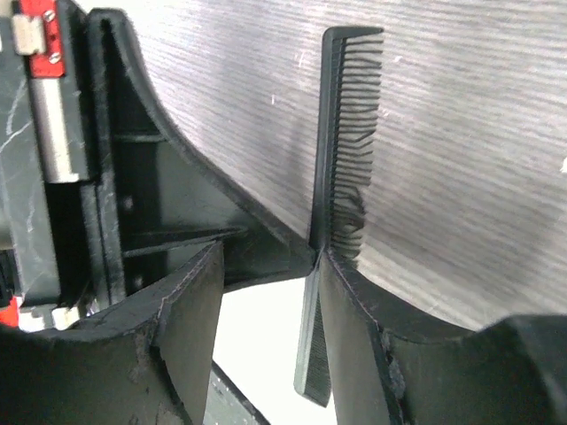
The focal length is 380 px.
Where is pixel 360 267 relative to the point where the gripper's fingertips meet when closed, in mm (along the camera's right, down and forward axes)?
(39, 5, 10)

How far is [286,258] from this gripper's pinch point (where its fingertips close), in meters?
0.012

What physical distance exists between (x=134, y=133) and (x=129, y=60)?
0.022 meters

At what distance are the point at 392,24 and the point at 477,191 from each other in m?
0.063

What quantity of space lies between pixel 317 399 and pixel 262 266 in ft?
0.271

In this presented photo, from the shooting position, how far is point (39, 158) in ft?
0.332

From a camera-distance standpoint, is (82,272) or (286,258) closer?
(82,272)

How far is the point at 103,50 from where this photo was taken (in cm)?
10.6

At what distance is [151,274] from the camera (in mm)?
136

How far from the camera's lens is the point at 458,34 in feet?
0.387

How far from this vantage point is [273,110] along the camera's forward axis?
176 millimetres

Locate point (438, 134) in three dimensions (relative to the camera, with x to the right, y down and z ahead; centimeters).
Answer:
(5.1, -2.6, 12.8)

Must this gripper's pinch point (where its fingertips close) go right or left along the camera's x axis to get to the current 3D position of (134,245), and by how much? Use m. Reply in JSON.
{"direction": "left", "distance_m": 0.043}

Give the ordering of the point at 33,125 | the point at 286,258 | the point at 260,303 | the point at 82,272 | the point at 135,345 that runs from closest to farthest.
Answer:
the point at 135,345
the point at 33,125
the point at 82,272
the point at 286,258
the point at 260,303

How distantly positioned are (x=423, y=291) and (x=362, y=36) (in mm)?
96

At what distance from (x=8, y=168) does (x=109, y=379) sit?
75 millimetres

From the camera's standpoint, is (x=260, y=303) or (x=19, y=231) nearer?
(x=19, y=231)

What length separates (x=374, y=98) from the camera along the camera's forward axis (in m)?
0.141

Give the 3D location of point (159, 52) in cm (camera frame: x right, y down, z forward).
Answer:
(-7.5, -9.7, 23.0)

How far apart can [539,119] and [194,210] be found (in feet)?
0.363

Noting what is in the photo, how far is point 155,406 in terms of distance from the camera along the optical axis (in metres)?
0.075

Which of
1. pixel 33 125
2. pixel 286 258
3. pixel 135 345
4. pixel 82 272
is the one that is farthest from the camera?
pixel 286 258

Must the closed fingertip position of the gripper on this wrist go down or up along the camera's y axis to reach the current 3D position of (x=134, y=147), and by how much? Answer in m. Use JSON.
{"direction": "up", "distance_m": 0.039}

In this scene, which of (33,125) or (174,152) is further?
(174,152)

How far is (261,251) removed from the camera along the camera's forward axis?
15.3 cm

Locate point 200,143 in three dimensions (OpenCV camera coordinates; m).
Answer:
(-0.048, -0.039, 0.218)

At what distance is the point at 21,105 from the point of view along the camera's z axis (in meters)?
0.096
